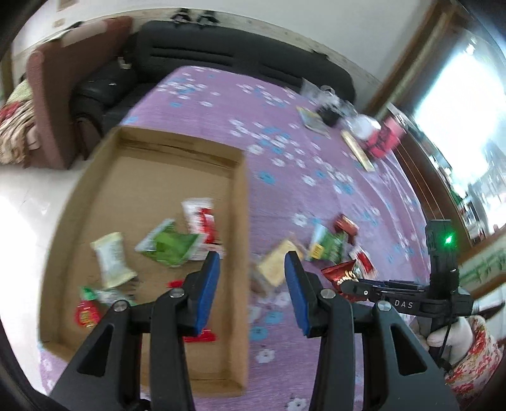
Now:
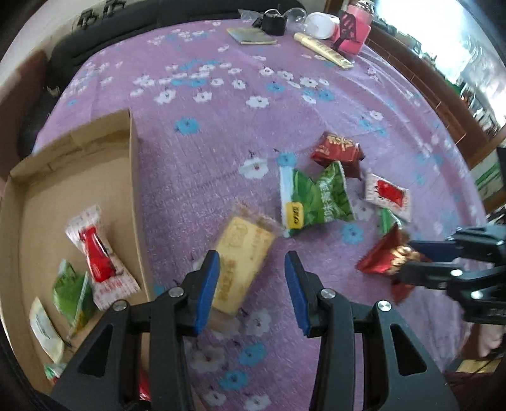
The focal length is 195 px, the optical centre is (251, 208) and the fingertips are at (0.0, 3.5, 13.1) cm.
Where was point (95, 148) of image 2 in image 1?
[204, 159]
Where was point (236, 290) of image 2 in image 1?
[280, 275]
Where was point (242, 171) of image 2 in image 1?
[293, 219]
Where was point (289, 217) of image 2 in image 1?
[314, 250]
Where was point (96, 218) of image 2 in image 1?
[211, 207]
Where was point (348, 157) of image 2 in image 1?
[350, 231]
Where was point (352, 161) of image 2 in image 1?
[352, 234]
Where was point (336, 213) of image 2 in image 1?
[337, 256]
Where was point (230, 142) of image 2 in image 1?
[290, 199]
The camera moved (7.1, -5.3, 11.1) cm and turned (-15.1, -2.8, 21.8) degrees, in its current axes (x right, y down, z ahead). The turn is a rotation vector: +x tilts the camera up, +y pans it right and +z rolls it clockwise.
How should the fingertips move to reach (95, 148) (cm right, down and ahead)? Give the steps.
Same point in image 1: (204, 159)
Lens distortion: too large to triangulate
Depth by eye ≈ 14.9 cm
Right of the camera ≈ -16.3 cm
Down from the camera ≈ -6.3 cm
From the fingertips = (right, down, depth) − fingertips = (-16.3, -6.3, 14.9) − (0.0, 3.5, 13.1) = (-16.3, -9.8, 1.8) cm
Is that point where the fingertips would close? no
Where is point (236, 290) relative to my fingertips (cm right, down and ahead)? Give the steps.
Same point in image 1: (280, 275)
Lens distortion: small
Corrected for the turn = (280, 275) rotated by (15.1, 2.8, -21.8) degrees = (301, 206)
Parallax in y = 206 − 290 = -84 px
Pixels from centre = 206 − 208 = -2 px
Depth = (focal length × move down − pixels from centre × move ahead) / parallax = (195 × (-5.3) − (-2) × 11.1) / (-84) = (-1033.5 − (-22.2)) / (-84) = -1011.3 / (-84) = 12.0 cm
Right of the camera ≈ -1.0 cm
Down from the camera ≈ 5.4 cm
From the fingertips = (right, down, depth) − fingertips = (-1.0, 5.4, 12.0) − (0.0, 3.5, 13.1) = (-1.0, 1.9, -1.1) cm
Is that point where the fingertips would close? maybe
